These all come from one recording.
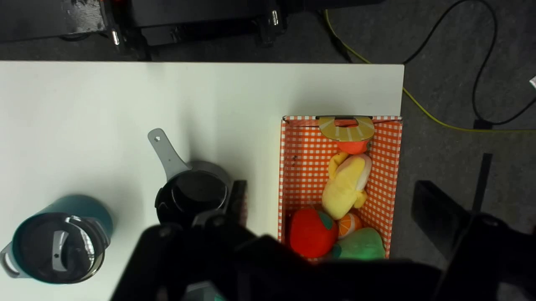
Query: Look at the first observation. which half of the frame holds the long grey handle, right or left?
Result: left
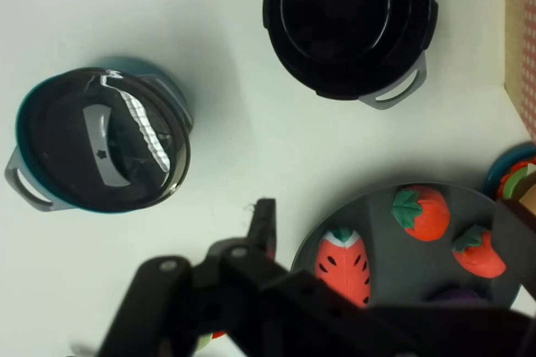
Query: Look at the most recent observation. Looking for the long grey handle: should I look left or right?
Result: right
